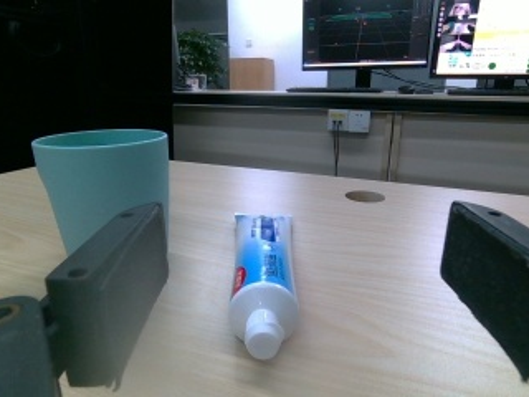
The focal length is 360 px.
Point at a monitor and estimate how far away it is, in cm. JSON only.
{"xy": [366, 35], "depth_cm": 165.5}
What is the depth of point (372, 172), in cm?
149.4
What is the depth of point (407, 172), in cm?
144.9
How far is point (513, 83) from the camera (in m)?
1.513
